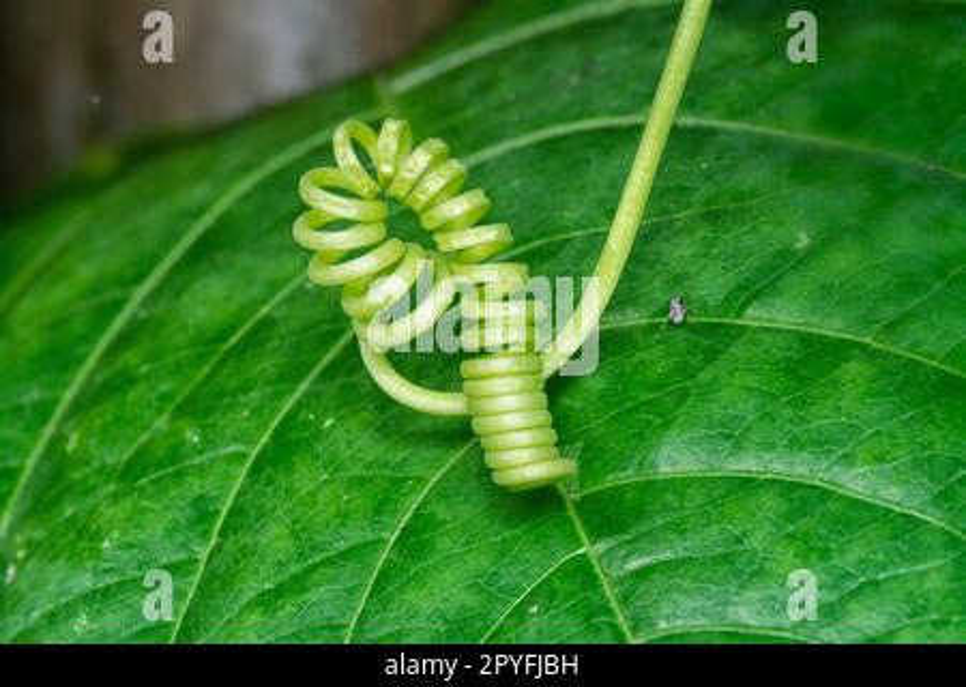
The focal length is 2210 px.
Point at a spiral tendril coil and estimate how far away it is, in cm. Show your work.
Position in the image: (447, 265)
Endpoints: (335, 132), (563, 475)
Size in pixels = √((563 - 335)² + (475 - 132)²) = 412 px
Physical size ≈ 3.0 cm
Distance = focal length × physical size / size in pixels = 2210 × 3.0 / 412 = 16.1 cm
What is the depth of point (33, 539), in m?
0.196
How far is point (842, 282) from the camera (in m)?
0.168
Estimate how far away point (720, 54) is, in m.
0.204
